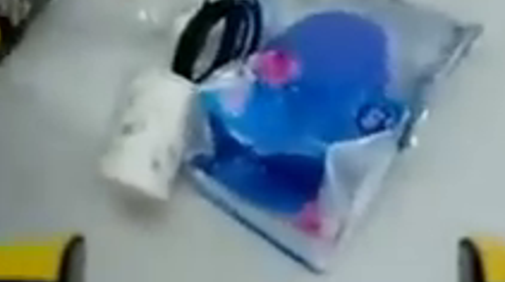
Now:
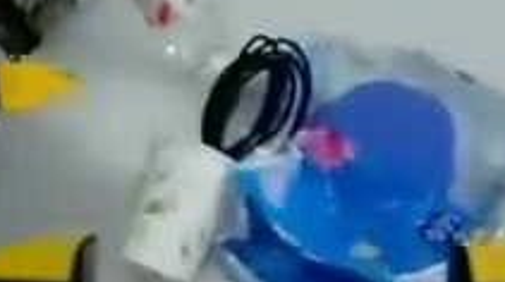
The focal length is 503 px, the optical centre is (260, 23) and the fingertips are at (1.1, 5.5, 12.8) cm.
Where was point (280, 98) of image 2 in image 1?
[236, 35]
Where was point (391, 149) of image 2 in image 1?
[331, 63]
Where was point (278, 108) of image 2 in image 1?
[234, 43]
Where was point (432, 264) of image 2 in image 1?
[364, 138]
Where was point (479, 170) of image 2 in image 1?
[408, 70]
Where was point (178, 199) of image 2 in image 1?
[147, 120]
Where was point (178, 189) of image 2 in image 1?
[146, 113]
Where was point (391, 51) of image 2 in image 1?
out of view
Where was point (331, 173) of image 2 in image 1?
[280, 88]
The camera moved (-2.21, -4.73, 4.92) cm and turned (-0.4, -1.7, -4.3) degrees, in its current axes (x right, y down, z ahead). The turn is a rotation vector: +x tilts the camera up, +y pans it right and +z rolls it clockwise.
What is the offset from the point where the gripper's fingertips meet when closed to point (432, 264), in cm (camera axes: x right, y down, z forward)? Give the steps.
In image 1: (364, 138)
Lens distortion: too large to triangulate
Depth ≈ 21.1 cm
Right of the camera ≈ 8.2 cm
Down from the camera ≈ 11.5 cm
From the fingertips = (right, down, depth) − fingertips = (8.2, 11.5, 21.1) − (1.1, 5.5, 12.8) = (7.1, 6.0, 8.3) cm
Between the fingers? no
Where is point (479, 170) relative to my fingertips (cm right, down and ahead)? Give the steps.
In image 1: (408, 70)
Lens distortion: too large to triangulate
Depth ≈ 25.7 cm
Right of the camera ≈ 12.5 cm
Down from the camera ≈ 8.3 cm
From the fingertips = (right, down, depth) − fingertips = (12.5, 8.3, 25.7) − (1.1, 5.5, 12.8) = (11.4, 2.8, 12.9) cm
Between the fingers? no
